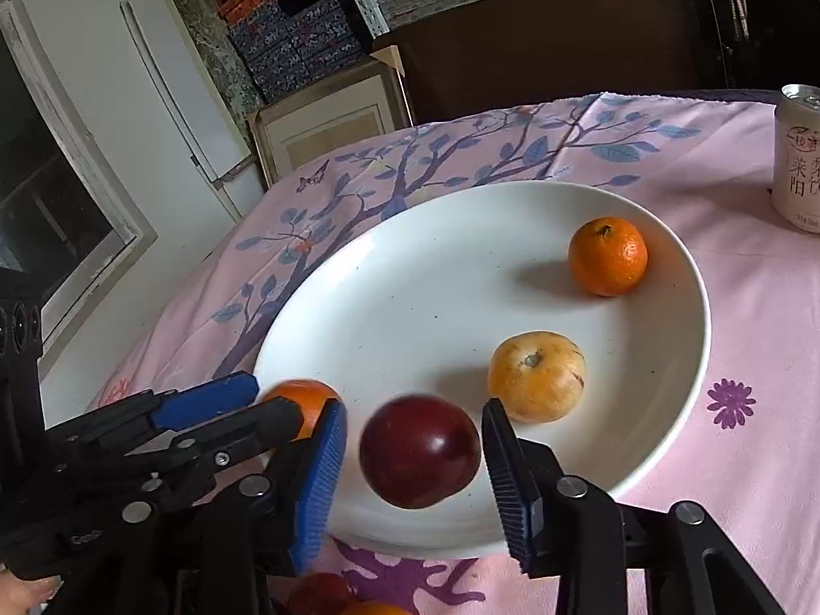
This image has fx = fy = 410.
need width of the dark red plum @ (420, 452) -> It measures about 3.5 centimetres.
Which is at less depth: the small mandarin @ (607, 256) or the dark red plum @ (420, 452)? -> Should be the dark red plum.
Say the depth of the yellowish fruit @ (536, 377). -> Around 16.0 centimetres.
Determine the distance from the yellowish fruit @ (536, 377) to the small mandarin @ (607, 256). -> They're about 8.0 centimetres apart.
